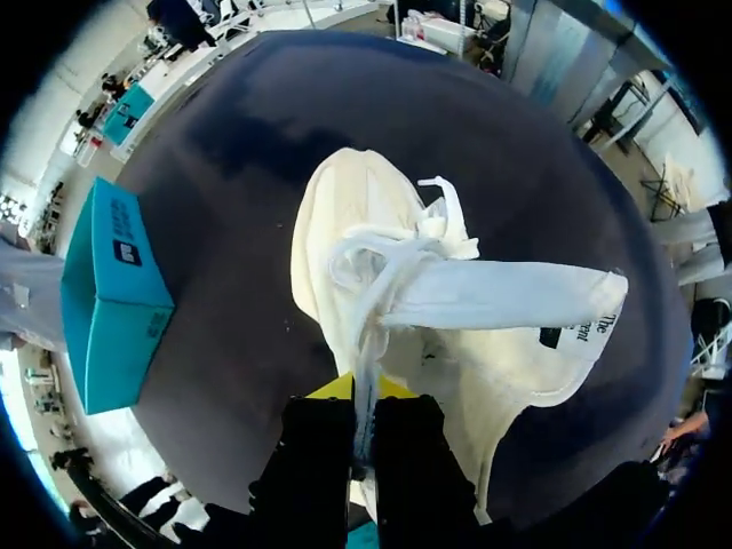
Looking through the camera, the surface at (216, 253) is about 283 mm away.
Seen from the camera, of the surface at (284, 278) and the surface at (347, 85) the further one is the surface at (347, 85).
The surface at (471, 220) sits 242 mm from the camera.
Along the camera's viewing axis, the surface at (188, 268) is 288 mm out.
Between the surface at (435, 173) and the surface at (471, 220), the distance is 71 mm.
